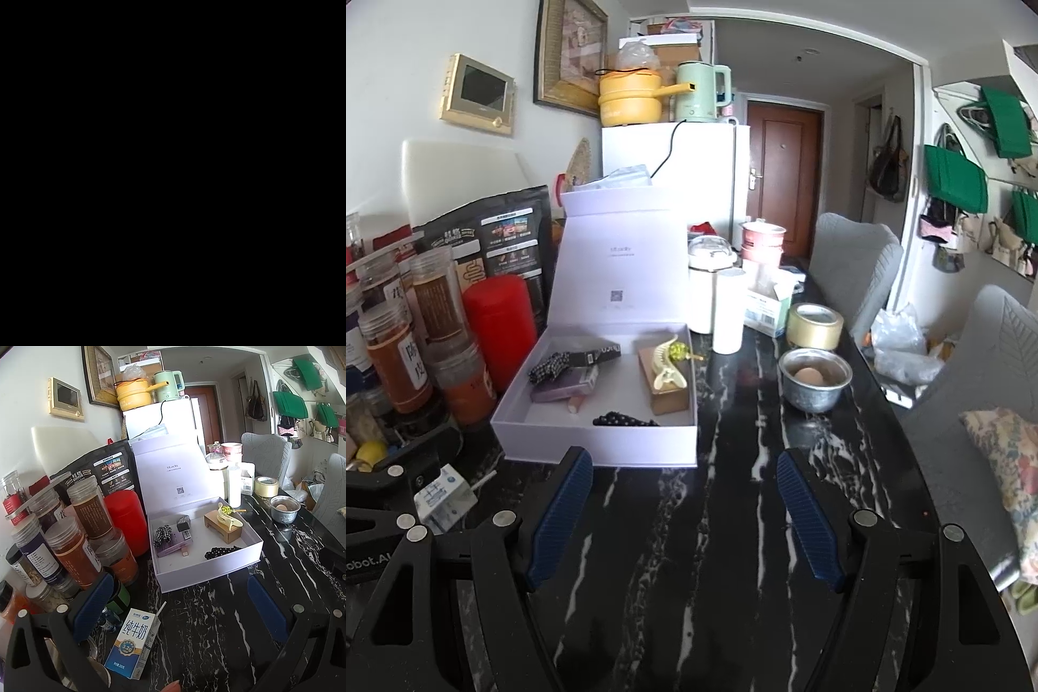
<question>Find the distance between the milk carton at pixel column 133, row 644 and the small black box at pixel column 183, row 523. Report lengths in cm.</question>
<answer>26.5 centimeters</answer>
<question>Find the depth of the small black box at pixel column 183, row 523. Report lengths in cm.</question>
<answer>36.5 centimeters</answer>
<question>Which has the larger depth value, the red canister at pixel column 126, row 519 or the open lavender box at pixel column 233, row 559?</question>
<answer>The red canister</answer>
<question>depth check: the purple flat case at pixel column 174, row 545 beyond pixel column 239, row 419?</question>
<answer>Nope</answer>
